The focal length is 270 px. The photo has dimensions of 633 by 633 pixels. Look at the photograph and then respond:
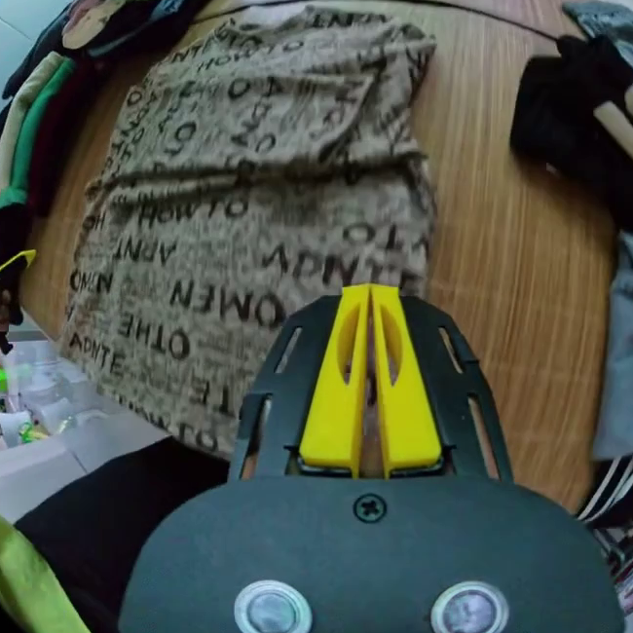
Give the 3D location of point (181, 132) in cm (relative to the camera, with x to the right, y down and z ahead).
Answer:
(-24.6, -29.9, 38.0)

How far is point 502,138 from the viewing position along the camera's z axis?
0.845ft

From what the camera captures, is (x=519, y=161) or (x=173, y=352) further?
(x=173, y=352)

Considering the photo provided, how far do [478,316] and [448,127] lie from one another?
0.841 ft

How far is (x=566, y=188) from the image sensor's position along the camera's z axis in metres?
0.23

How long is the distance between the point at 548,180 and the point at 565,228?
0.230 feet

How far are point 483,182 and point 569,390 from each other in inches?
11.45

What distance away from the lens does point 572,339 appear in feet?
0.77

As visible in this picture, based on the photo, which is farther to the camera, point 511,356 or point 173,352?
point 173,352

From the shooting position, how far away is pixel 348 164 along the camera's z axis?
294 millimetres

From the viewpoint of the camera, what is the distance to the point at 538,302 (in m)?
0.25

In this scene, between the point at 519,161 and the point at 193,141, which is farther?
the point at 193,141

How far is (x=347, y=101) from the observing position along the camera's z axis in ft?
0.96

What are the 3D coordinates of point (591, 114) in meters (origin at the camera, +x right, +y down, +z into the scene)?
(0.338, -0.269, 0.163)

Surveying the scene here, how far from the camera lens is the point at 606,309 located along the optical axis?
0.22 meters

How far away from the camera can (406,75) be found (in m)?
0.25

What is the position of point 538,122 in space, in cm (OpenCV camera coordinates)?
(26.4, -24.9, 20.9)

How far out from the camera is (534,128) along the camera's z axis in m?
0.21

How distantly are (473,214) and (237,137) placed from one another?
34.4 cm

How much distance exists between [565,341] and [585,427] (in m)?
0.13

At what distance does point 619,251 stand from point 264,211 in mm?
487
